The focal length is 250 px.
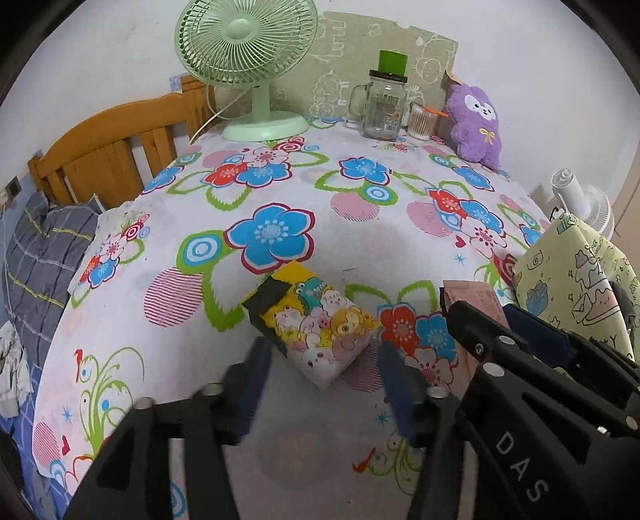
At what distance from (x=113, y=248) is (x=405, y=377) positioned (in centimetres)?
29.6

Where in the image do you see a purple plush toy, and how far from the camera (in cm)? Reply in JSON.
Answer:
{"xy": [476, 120], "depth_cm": 36.5}

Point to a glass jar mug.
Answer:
(384, 104)

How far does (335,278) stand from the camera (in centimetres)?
19.2

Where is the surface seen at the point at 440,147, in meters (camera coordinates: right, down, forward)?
(0.259, -0.292, 0.442)

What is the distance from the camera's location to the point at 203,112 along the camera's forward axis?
1.404 ft

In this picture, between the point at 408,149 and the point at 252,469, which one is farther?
the point at 408,149

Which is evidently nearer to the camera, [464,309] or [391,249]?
[464,309]

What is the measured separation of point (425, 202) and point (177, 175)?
0.349m

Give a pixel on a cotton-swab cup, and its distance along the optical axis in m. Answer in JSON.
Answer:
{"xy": [422, 122], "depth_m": 0.424}

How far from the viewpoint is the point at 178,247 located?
20.4cm

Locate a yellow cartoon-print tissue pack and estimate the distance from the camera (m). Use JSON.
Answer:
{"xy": [316, 328], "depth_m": 0.117}

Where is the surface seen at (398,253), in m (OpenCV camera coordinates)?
(0.068, -0.024, 0.215)

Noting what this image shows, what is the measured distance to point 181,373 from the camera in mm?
135

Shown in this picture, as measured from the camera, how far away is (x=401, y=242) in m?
0.225

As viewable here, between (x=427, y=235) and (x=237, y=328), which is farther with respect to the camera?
(x=427, y=235)

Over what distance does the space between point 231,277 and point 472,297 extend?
170 millimetres

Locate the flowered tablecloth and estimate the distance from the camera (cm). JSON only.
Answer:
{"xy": [280, 192], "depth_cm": 26.6}

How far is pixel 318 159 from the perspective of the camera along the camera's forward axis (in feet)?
1.082

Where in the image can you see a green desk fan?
[248,60]

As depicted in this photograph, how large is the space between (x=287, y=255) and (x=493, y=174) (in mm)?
481

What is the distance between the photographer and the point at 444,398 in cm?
6.6

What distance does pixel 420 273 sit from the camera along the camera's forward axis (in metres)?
0.202
